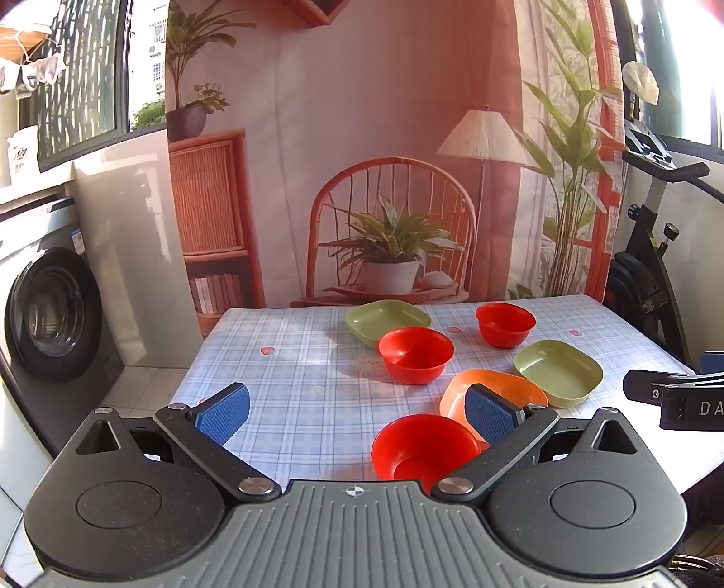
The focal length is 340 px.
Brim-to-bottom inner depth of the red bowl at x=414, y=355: 4.2 cm
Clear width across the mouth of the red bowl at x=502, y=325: 10.6 cm
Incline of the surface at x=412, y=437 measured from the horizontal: 66 degrees
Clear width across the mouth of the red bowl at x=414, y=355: 10.4 cm
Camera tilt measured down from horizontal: 24 degrees
